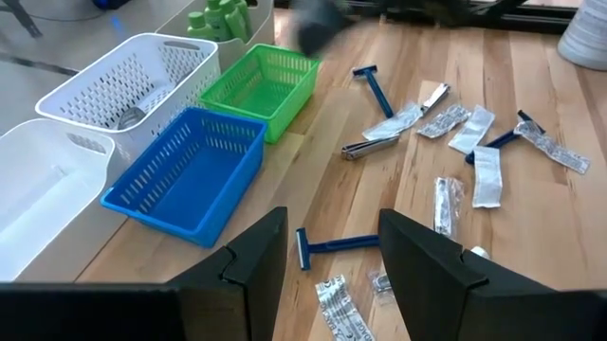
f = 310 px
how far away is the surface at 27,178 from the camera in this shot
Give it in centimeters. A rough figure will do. 35 centimeters
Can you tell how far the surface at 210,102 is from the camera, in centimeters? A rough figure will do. 38 centimeters
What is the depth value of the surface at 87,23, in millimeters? 2830 millimeters
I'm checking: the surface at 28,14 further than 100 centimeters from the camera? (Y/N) Y
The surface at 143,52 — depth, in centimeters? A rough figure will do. 46 centimeters
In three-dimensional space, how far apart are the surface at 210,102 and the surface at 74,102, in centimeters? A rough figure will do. 17 centimeters
